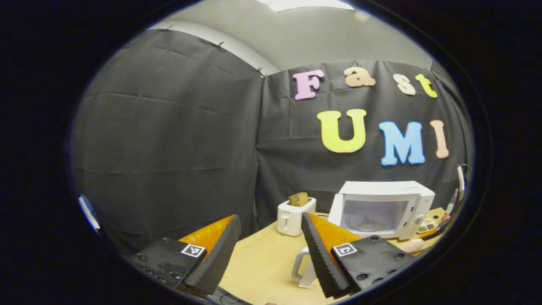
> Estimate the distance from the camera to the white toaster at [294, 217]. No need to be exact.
0.52 m
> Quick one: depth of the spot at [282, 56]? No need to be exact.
2.00 m
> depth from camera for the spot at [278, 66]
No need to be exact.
2.35 m
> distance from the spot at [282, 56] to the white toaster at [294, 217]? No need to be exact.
2.95 m
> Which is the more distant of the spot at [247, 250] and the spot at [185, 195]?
The spot at [185, 195]
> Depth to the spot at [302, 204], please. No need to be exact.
0.59 m
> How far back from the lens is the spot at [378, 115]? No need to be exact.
0.65 m
